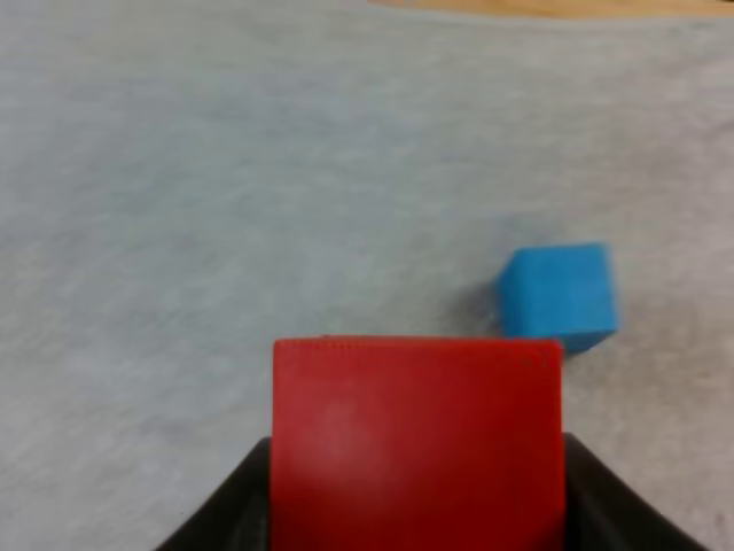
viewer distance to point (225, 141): 35 centimeters.
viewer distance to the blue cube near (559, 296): 29 centimeters.
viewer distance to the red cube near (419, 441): 9 centimeters.
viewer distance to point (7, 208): 33 centimeters.
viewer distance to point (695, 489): 31 centimeters.
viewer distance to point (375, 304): 32 centimeters.
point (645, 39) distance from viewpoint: 38 centimeters.
